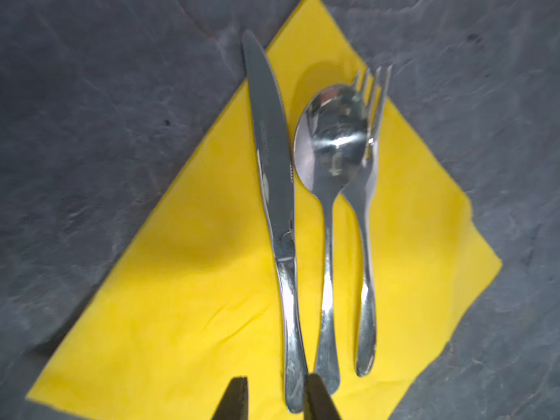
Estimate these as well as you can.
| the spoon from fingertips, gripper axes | Right by 0.027 meters / up by 0.073 meters / forward by 0.058 meters. |
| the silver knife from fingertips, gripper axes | Right by 0.002 meters / up by 0.076 meters / forward by 0.067 meters. |
